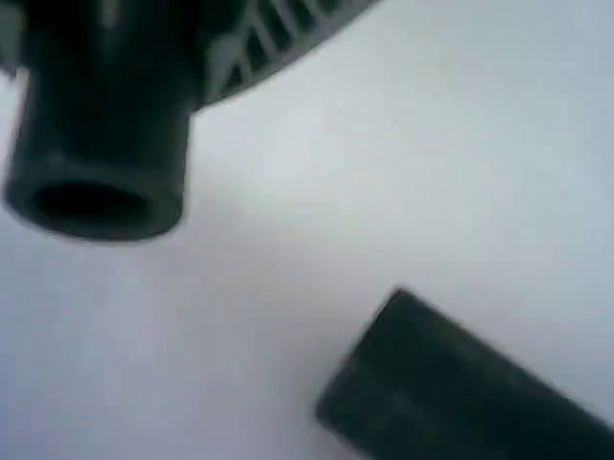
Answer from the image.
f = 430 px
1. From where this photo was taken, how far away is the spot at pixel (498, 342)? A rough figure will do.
0.18 m.
